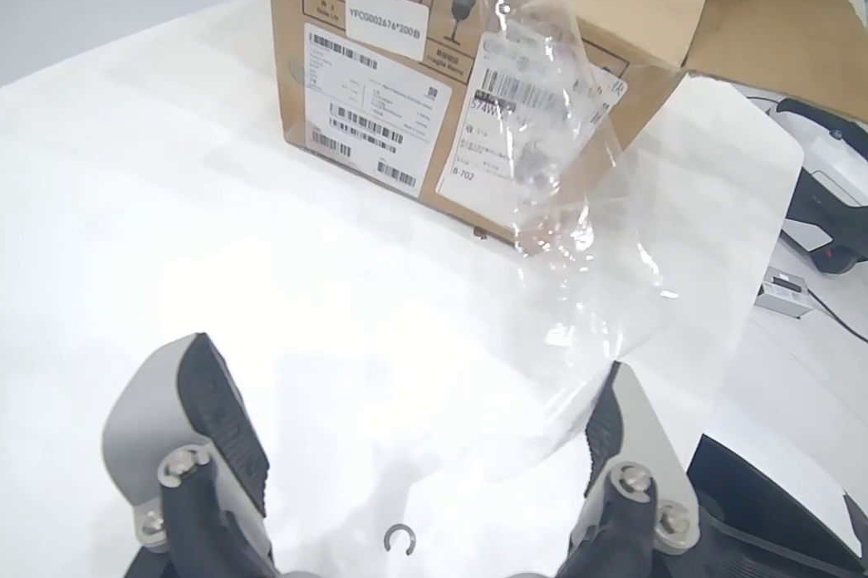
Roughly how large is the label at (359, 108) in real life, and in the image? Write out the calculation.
Actual span ≈ 10.3 cm
Edge pixels: (305, 83), (435, 143)
Span in the image = √((435 − 305)² + (143 − 83)²) = 143 px
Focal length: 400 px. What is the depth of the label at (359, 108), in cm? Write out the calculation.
Depth = focal length × actual span ÷ span in the image = 400 × 10.3 ÷ 143 = 28.8 cm
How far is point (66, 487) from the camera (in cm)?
20.4
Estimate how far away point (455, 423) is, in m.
0.27
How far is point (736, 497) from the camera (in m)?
0.69
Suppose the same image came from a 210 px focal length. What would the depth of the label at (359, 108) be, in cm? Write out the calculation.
Depth = focal length × actual span ÷ span in the image = 210 × 10.3 ÷ 143 = 15.1 cm
